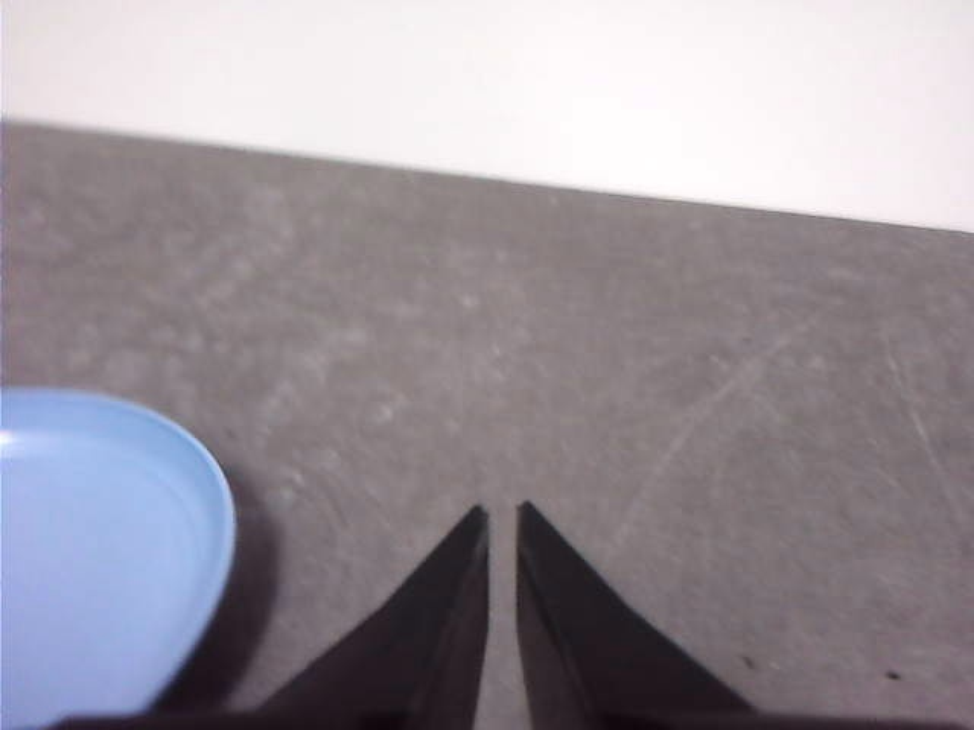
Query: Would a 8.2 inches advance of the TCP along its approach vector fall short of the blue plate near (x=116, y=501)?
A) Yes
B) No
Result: B
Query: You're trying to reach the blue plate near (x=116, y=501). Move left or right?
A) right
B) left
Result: B
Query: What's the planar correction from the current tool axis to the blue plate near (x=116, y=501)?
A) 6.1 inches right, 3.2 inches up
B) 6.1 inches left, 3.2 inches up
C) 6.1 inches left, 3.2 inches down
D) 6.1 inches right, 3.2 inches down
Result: C
